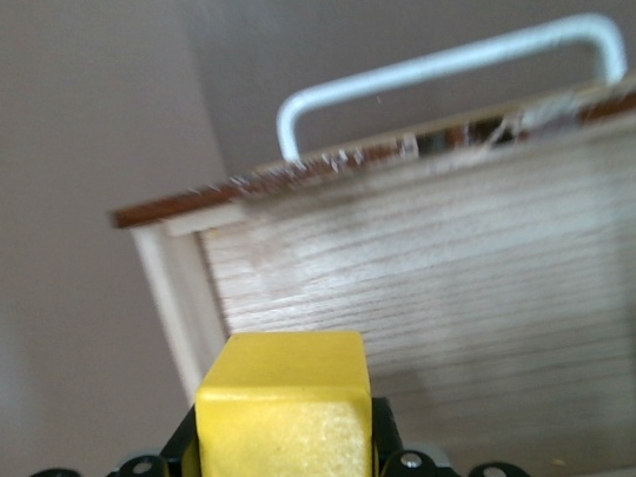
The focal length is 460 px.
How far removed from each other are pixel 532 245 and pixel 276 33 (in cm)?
23.8

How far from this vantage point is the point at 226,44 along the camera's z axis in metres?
0.35

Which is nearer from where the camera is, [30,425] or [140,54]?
[140,54]

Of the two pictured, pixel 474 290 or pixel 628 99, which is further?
pixel 474 290

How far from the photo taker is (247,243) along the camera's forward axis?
0.27 meters

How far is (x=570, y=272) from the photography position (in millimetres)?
262

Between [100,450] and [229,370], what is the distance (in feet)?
1.29

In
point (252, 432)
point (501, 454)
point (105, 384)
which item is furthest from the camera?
point (105, 384)

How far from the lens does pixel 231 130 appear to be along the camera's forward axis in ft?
1.20

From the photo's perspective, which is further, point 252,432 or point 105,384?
point 105,384

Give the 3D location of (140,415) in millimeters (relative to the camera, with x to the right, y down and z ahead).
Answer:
(-169, 168, 427)

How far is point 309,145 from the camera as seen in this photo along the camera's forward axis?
0.36 m

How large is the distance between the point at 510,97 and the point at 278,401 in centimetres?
31.2

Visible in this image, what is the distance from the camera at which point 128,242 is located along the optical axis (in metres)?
0.39

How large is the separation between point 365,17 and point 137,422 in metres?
0.41

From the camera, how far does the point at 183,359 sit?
9.20 inches

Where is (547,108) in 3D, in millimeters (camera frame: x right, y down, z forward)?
(93, -53, 185)

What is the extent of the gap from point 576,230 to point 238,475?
22.6cm

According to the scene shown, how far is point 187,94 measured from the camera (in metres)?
0.36

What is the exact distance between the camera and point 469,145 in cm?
20.2

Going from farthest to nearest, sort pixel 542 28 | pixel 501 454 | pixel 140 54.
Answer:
pixel 140 54 → pixel 542 28 → pixel 501 454

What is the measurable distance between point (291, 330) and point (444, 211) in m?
0.12

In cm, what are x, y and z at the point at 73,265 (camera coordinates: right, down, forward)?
(-21.4, 2.4, 39.9)
